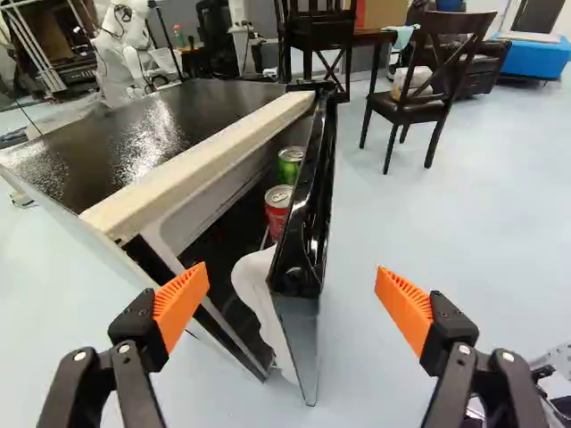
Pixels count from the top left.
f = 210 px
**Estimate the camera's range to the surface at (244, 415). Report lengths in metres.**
Close to 0.676 metres.

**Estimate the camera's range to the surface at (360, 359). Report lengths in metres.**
Close to 0.772 metres.

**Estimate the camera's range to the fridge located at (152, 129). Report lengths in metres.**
Close to 0.335 metres.

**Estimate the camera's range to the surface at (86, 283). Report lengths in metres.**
Close to 1.063 metres.

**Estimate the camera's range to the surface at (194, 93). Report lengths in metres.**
Close to 0.477 metres.

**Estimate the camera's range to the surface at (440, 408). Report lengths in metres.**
Close to 0.079 metres.

